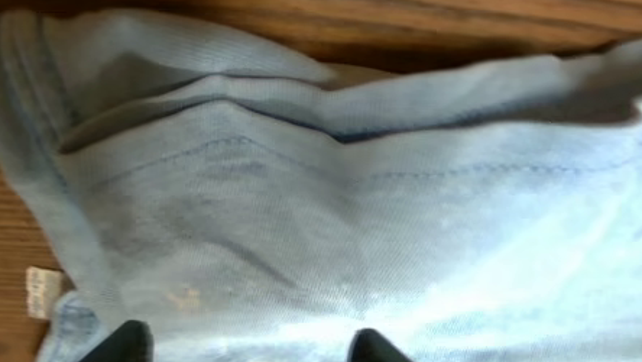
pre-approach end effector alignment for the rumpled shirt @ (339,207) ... Right by 2.4 centimetres and up by 0.9 centimetres.
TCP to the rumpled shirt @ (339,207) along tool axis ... 4.1 centimetres.
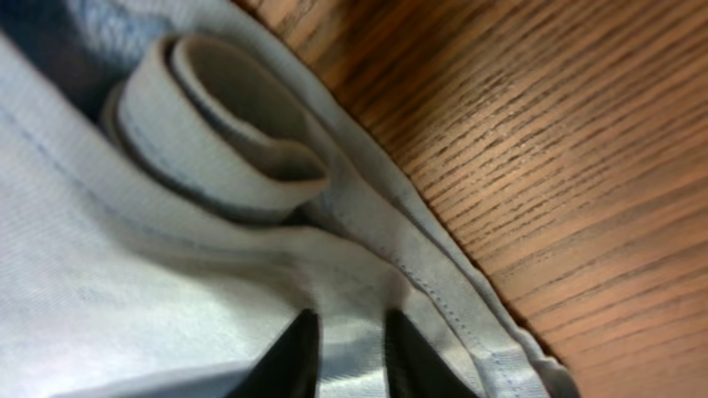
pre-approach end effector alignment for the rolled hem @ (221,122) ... Left by 2.2 centimetres and up by 5.7 centimetres.
